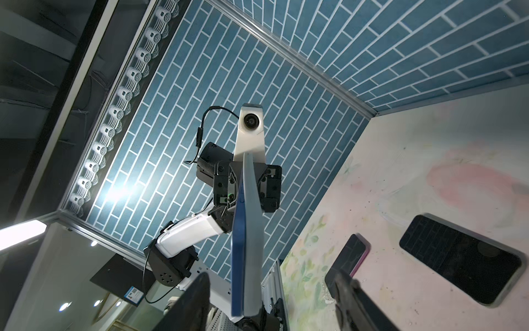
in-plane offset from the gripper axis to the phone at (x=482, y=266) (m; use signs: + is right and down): (0.288, 0.127)
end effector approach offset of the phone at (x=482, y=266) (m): 0.105
